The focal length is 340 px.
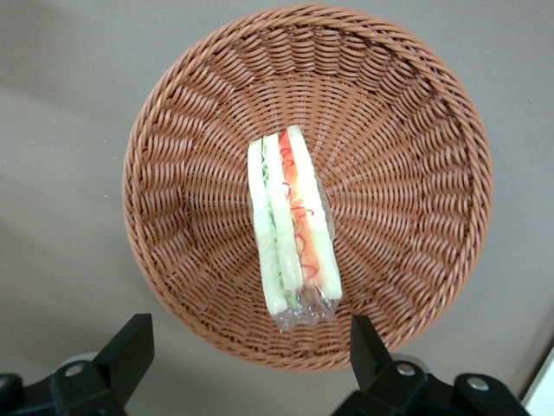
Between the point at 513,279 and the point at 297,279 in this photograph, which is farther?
the point at 513,279

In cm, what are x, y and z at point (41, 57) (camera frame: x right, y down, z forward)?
(-22.0, -14.3, 30.8)

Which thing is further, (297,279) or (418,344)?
(418,344)

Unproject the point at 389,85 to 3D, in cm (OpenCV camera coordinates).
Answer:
(9.0, -10.4, 27.3)

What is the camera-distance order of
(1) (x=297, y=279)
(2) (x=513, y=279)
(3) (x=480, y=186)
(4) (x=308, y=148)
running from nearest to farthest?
(1) (x=297, y=279) → (3) (x=480, y=186) → (4) (x=308, y=148) → (2) (x=513, y=279)

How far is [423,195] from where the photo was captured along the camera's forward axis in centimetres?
30.2

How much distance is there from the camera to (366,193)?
0.980ft

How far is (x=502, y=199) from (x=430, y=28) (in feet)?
0.554

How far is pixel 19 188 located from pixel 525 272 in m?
0.501

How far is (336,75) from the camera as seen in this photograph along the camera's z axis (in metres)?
0.294

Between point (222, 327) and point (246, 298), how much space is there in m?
0.038

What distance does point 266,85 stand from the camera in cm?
29.3

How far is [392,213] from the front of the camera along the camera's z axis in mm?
302

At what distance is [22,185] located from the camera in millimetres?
328

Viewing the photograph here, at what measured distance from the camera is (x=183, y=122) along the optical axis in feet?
0.936

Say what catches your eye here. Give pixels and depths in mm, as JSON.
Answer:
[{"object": "basket", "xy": [389, 191], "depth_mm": 296}, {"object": "sandwich", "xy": [293, 230], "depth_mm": 220}]

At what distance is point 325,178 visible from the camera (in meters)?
0.297

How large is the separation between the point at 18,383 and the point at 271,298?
0.126 m
